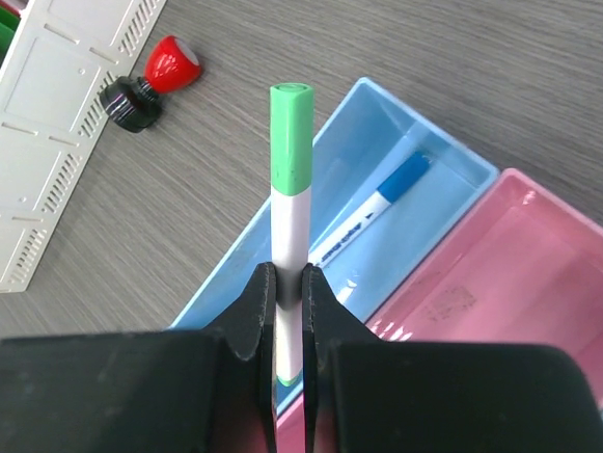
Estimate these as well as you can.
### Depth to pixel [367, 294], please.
Roughly 0.238 m

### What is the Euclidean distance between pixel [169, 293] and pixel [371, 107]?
Roughly 0.210 m

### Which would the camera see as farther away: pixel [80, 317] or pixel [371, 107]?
Pixel [80, 317]

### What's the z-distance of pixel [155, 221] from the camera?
Roughly 0.327 m

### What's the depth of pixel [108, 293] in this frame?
Roughly 0.345 m

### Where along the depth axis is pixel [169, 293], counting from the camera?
Roughly 0.314 m

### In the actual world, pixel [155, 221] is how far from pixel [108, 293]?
Roughly 0.079 m

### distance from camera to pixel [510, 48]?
Roughly 0.219 m

